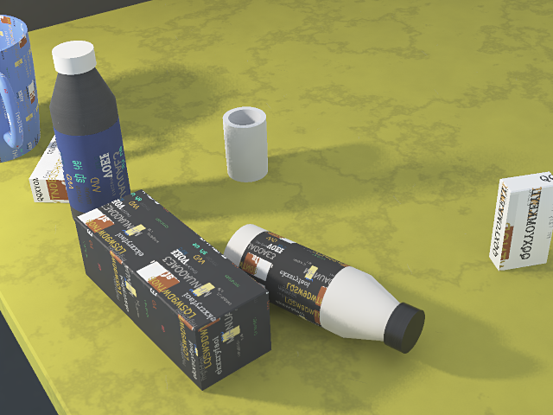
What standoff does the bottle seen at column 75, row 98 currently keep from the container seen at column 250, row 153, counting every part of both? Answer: 8.7 centimeters
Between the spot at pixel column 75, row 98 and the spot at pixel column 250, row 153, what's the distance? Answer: 15.8 centimeters
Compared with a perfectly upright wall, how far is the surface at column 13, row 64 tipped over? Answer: 2 deg
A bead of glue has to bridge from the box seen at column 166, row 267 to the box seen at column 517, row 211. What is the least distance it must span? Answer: 18.2 centimeters
